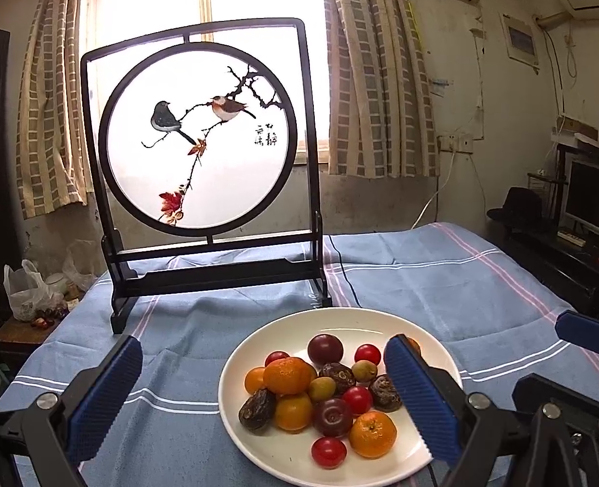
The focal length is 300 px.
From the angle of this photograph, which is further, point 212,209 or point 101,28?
point 101,28

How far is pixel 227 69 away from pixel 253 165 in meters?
0.154

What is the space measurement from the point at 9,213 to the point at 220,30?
1.389 m

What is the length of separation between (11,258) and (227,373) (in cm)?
145.5

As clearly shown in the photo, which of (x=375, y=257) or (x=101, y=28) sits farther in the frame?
(x=101, y=28)

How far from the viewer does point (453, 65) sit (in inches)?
40.31

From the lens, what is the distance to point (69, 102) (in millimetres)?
853

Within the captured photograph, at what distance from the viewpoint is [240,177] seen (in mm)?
438

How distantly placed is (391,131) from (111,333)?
39.19 inches

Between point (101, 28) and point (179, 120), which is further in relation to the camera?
point (101, 28)

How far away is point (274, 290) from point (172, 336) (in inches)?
7.76

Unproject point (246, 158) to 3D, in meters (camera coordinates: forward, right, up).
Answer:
(0.431, -0.077, 0.129)

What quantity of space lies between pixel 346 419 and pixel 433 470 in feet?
0.340

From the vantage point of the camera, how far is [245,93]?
0.398m

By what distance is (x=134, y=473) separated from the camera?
0.182m

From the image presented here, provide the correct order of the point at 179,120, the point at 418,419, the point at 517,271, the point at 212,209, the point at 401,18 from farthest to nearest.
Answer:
the point at 401,18 > the point at 517,271 > the point at 212,209 > the point at 179,120 > the point at 418,419

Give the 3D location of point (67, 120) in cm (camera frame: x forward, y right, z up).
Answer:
(81.2, -85.9, 48.9)

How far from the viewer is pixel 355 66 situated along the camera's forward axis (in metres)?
0.852

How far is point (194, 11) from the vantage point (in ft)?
2.926

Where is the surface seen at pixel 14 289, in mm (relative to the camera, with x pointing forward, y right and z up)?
(767, -1117, -173)

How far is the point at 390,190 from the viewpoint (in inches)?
46.82

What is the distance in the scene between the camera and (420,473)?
7.65 inches

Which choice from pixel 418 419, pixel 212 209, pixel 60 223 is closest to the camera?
pixel 418 419
